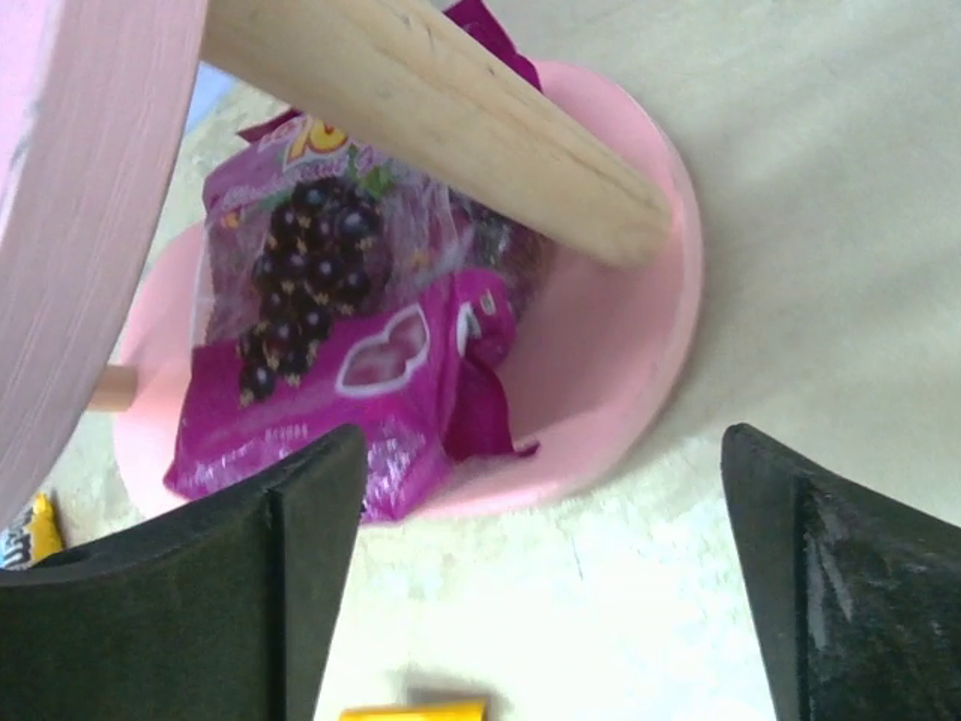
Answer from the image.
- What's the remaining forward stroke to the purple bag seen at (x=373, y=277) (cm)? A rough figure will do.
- 7cm
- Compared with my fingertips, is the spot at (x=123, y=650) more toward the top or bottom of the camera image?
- Bottom
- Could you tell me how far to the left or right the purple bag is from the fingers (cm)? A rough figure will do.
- Left: 6cm
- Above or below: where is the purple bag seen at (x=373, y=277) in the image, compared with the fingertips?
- Above
